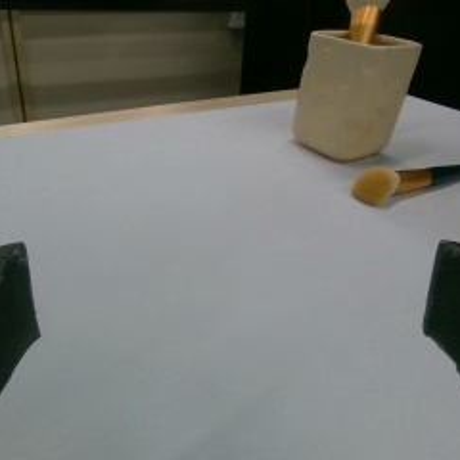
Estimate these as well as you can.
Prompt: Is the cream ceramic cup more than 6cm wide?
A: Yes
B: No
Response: A

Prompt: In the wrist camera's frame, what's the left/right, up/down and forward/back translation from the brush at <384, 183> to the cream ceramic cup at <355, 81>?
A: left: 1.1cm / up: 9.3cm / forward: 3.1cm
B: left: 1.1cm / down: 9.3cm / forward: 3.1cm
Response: A

